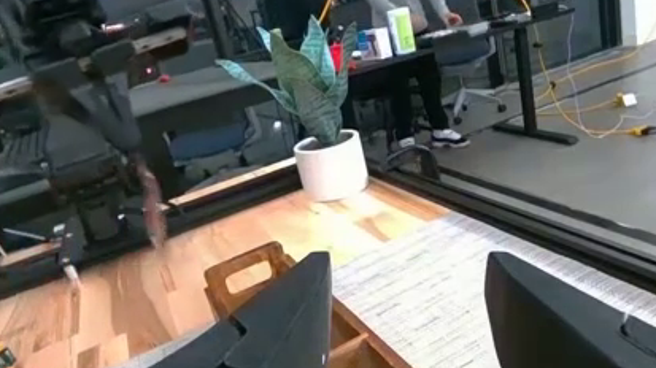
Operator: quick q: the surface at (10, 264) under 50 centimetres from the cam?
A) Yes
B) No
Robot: B) No
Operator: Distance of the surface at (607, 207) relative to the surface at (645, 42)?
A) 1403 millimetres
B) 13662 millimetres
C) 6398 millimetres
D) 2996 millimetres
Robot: D) 2996 millimetres
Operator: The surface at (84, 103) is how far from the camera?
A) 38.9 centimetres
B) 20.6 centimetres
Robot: A) 38.9 centimetres
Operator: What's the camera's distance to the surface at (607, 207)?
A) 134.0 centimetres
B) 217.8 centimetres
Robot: B) 217.8 centimetres
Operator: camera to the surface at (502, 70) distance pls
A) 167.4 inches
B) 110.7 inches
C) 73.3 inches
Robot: A) 167.4 inches
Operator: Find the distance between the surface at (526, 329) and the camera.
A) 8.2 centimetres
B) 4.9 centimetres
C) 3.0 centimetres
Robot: A) 8.2 centimetres
